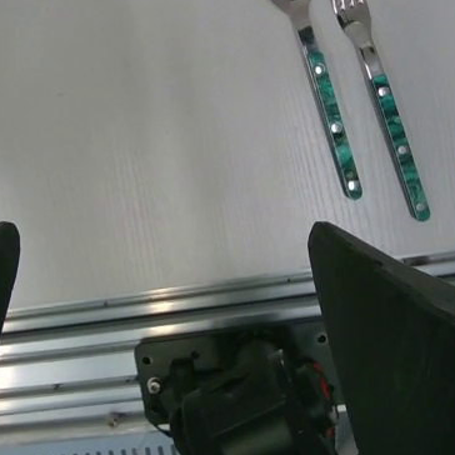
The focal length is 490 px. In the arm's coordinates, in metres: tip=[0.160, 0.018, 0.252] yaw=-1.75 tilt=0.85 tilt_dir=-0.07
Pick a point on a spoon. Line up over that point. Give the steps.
Spoon: pixel (310, 58)
Spot straight below the gripper: (202, 178)
Gap right in the image ≈ 0.083 m
Gap up in the image ≈ 0.093 m
Image right, in the arm's axes = (cos(yaw), sin(yaw)) = (cos(-1.75), sin(-1.75)) = (-0.178, -0.984)
Image up, in the arm's axes = (-sin(yaw), cos(yaw)) = (0.984, -0.178)
Move = gap right × image right + gap up × image up = 0.083 × (-0.178, -0.984) + 0.093 × (0.984, -0.178) = (0.077, -0.098) m
Goal = tip + move = (0.160, 0.018) + (0.077, -0.098) = (0.237, -0.080) m
Length of the move = √(0.077² + (-0.098)²) = 0.125 m
Lined up before moving (within 0.02 m)? 0.125 ≥ 0.02, so no
